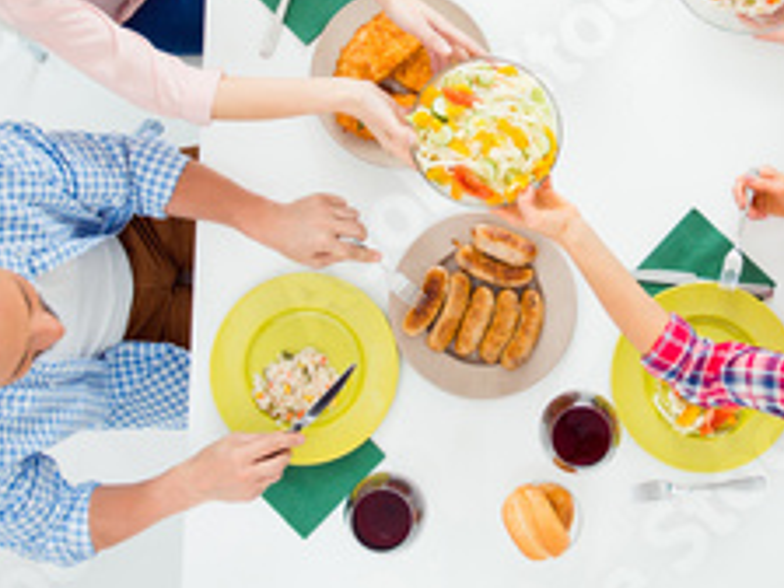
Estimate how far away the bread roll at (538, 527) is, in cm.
160.4
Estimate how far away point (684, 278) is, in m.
1.756
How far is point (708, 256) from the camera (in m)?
1.767
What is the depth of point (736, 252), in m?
1.729
